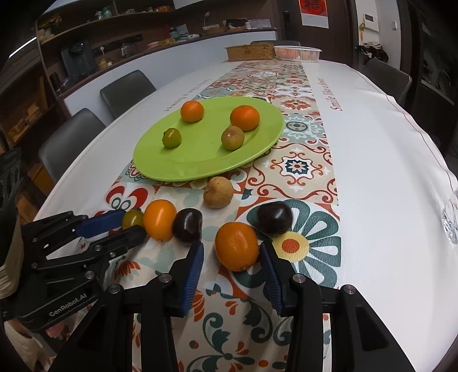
To slide the small orange near 237,246 away from the green tomato near 133,218, which way do I push it, right or left, from the camera's view?
right

If the small orange near 237,246 and the green tomato near 133,218 swapped places, which one would move rightward in the picture, the small orange near 237,246 or the green tomato near 133,218?
the green tomato

